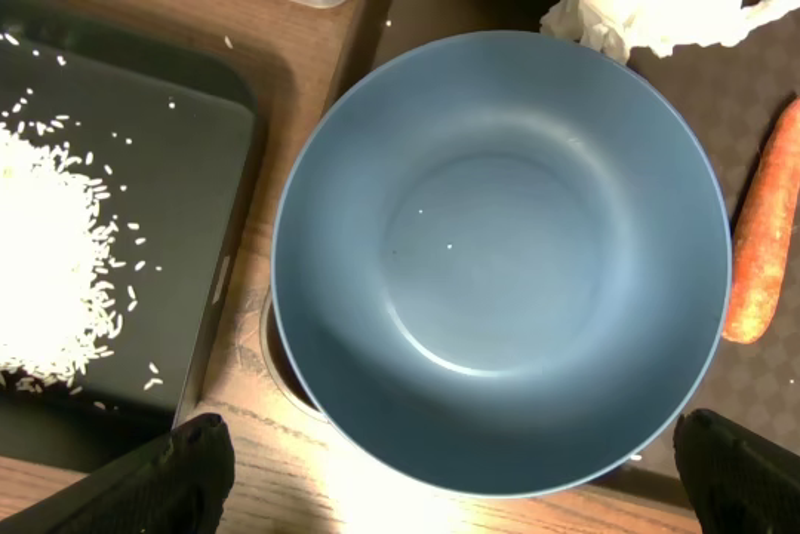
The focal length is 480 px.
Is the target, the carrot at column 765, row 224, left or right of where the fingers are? Right.
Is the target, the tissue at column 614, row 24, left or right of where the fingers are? Right.
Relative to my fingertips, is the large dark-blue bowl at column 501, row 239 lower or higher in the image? Higher.
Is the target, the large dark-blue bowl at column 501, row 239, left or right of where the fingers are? Right.
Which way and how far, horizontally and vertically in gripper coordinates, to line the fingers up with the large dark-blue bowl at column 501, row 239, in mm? Right: 27 mm; down: 25 mm.
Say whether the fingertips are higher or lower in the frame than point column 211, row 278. Lower.
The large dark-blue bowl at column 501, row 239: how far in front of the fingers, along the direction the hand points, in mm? About 162 mm.
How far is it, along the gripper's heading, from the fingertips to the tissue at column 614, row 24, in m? About 0.192 m.
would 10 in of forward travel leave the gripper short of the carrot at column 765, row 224 No.
